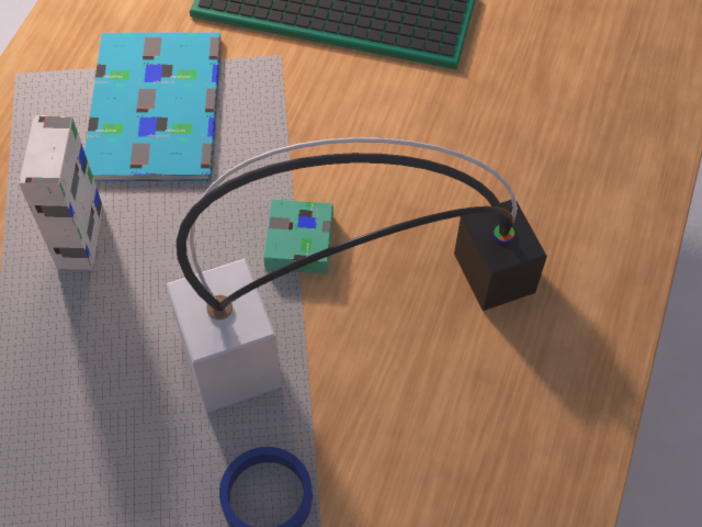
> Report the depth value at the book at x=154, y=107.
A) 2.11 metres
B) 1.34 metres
B
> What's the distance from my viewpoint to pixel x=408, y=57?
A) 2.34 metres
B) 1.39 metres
B
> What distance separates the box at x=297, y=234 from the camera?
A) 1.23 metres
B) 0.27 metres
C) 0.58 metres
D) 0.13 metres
A
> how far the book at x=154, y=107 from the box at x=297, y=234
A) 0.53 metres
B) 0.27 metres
B
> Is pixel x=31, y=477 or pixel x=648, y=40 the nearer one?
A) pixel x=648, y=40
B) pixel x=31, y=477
B
